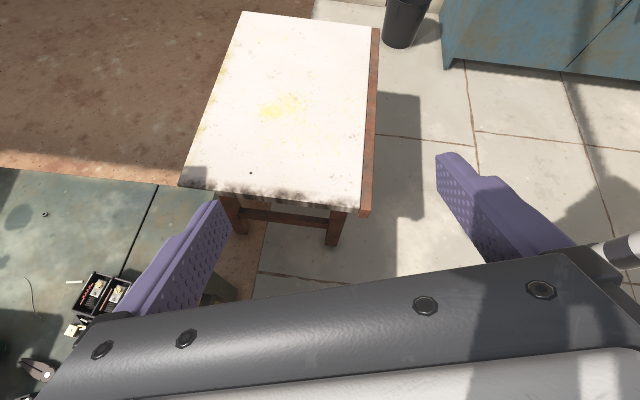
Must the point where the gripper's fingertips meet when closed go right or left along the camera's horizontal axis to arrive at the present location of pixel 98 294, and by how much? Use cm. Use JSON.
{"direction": "left", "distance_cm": 27.1}

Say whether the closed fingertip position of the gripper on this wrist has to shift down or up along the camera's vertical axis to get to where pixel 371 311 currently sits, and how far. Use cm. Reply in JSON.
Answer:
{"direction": "down", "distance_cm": 2.5}

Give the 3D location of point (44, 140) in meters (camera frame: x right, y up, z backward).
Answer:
(-1.280, 0.277, -1.361)

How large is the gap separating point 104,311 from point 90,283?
0.127ft

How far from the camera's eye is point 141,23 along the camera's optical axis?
5.707 feet

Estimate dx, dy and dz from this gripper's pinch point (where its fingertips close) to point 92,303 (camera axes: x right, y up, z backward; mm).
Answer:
(-275, -126, -197)

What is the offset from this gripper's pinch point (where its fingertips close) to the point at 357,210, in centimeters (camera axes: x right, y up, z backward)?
(9.3, -3.0, -59.6)

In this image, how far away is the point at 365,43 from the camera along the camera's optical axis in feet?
3.30

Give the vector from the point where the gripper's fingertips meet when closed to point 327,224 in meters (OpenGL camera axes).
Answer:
(0.023, -0.089, -0.873)

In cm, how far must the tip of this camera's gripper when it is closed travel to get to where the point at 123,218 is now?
40.0

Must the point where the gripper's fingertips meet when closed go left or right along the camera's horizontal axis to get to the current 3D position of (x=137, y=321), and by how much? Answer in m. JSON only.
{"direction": "left", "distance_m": 0.047}

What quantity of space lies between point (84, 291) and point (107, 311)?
0.04 m

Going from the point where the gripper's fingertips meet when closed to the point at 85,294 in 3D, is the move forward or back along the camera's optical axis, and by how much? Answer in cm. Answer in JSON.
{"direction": "forward", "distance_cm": 19.8}

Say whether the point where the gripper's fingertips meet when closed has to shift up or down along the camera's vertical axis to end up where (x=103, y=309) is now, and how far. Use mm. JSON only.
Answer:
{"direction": "down", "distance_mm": 133}

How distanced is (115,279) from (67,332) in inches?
2.79

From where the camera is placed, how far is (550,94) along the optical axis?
1.65 metres

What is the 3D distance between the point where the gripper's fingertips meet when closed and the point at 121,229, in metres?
0.40

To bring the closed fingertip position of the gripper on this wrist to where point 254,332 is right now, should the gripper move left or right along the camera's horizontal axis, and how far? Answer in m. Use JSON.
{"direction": "left", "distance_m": 0.017}

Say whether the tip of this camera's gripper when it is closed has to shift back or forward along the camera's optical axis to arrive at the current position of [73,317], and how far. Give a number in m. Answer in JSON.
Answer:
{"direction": "forward", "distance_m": 0.215}

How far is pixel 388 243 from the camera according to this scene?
1.23 meters
